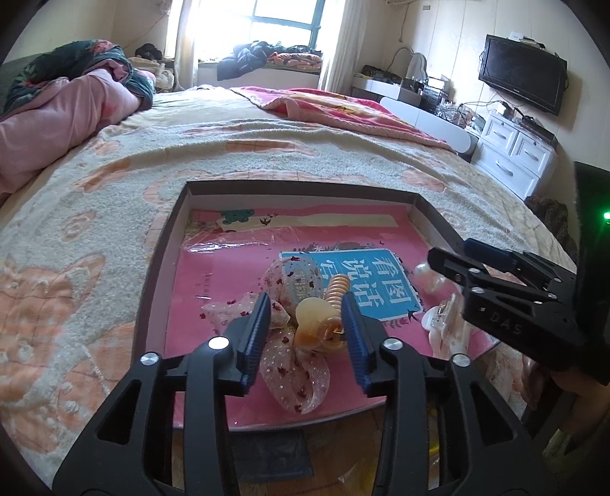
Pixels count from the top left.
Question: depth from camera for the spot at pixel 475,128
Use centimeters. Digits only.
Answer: 123.6

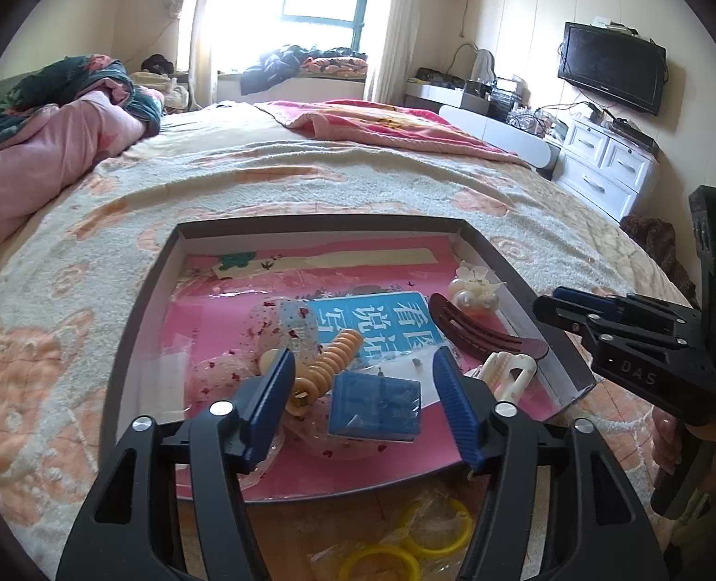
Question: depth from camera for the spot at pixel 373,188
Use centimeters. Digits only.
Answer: 43.4

